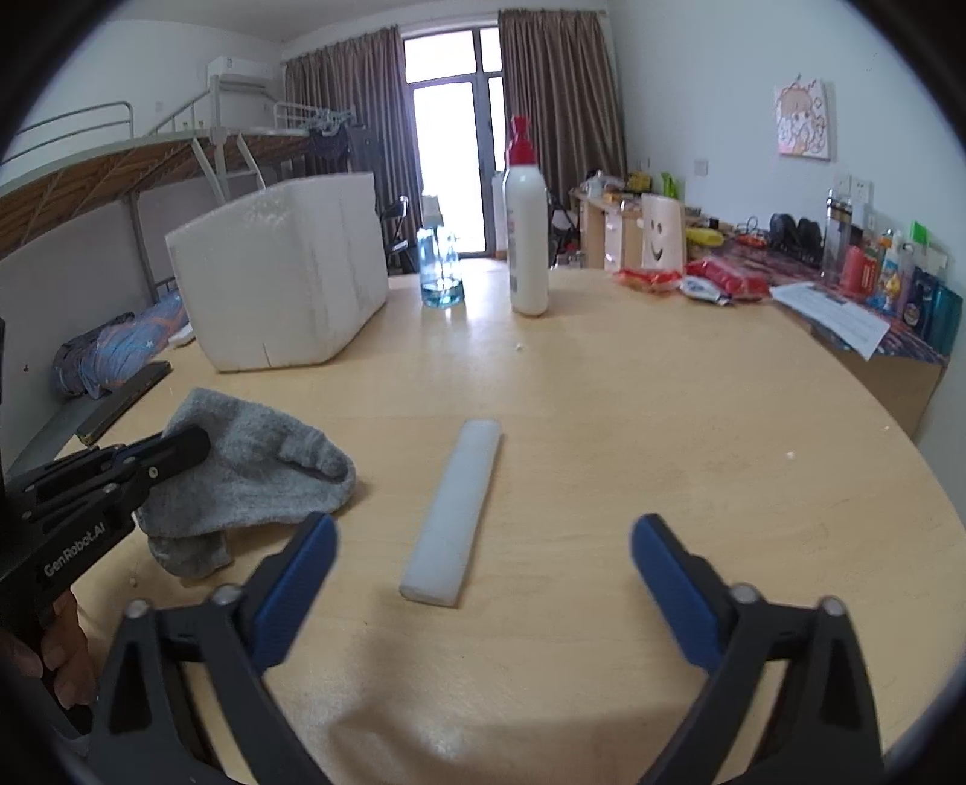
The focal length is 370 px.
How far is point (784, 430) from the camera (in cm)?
19.0
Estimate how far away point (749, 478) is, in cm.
16.3
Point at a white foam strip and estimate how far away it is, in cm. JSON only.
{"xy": [456, 508], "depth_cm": 16.2}
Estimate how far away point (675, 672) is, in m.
0.094
